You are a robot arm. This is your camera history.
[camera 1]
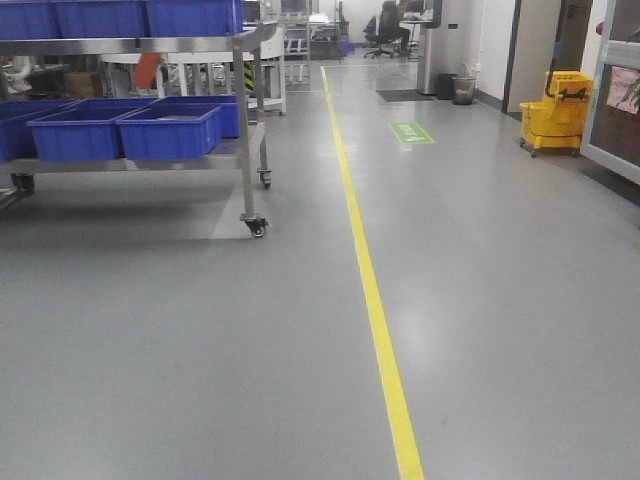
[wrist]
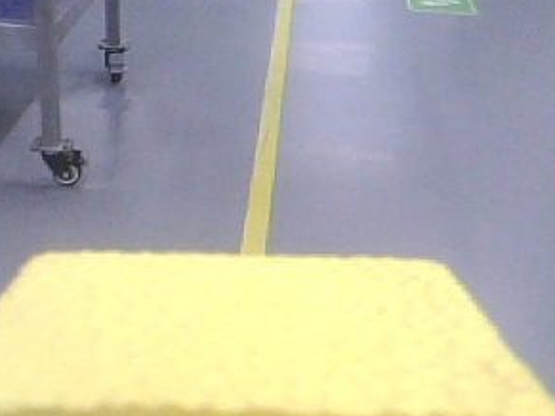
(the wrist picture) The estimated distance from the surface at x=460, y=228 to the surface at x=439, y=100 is 0.74 metres.
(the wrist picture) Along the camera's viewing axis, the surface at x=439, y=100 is 2.79 metres out.
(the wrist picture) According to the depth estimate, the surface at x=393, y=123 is 2.62 metres from the camera.
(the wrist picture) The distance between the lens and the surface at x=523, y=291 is 1.93 metres.
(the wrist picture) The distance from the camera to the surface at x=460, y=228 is 2.14 metres.
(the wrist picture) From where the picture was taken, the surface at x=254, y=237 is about 2.04 metres away.
